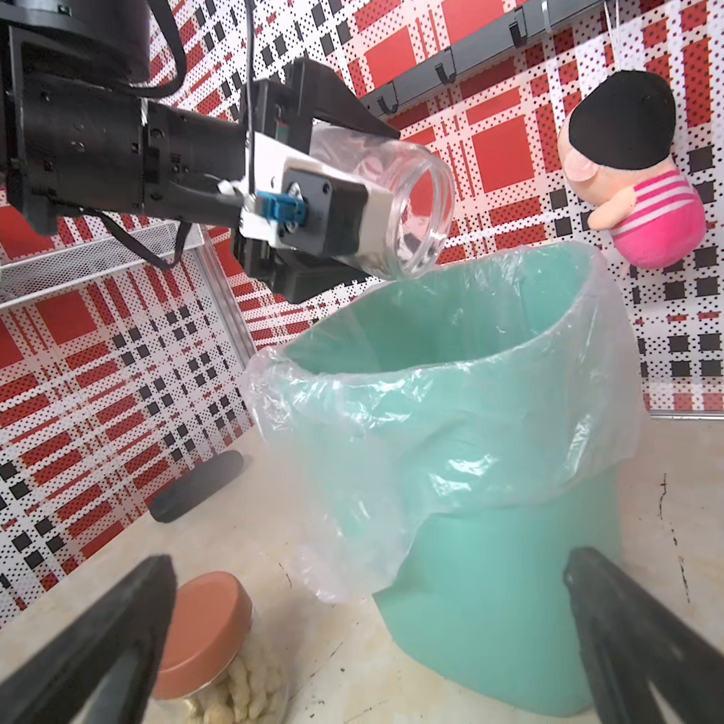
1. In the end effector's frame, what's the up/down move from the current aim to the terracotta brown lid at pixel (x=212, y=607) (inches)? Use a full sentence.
For the arm to point straight at the terracotta brown lid at pixel (x=212, y=607), its up/down shift in the gripper's own frame is 8.3 in down.
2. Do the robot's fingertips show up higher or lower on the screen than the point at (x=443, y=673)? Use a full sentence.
The robot's fingertips are higher in the photo.
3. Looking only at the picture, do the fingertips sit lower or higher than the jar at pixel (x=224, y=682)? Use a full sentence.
The fingertips are higher in the picture.
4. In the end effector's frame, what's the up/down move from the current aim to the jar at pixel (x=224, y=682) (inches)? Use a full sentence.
For the arm to point straight at the jar at pixel (x=224, y=682), its up/down shift in the gripper's own frame is 9.4 in down.
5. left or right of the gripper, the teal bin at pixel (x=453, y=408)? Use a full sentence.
To center on the teal bin at pixel (x=453, y=408), the arm must translate right.
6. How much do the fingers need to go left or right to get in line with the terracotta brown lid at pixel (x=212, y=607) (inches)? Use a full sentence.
For the fingers to line up with the terracotta brown lid at pixel (x=212, y=607), the hand should shift 4.7 in to the left.
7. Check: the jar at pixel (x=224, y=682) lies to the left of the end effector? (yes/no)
yes
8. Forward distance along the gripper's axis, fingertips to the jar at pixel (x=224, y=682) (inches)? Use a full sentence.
Depth-wise, along the approach, the jar at pixel (x=224, y=682) lies in front of the fingers by 3.9 in.
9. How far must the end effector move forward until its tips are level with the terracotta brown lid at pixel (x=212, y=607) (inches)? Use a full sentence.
Depth-wise, along the approach, the terracotta brown lid at pixel (x=212, y=607) lies in front of the fingers by 5.3 in.
